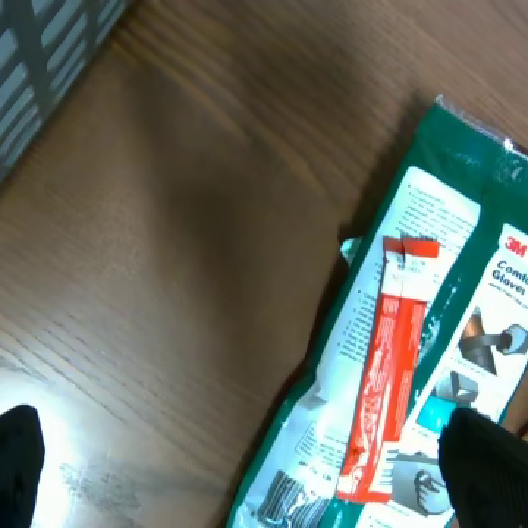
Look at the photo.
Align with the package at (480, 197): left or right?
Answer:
right
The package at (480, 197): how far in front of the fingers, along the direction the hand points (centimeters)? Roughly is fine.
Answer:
19
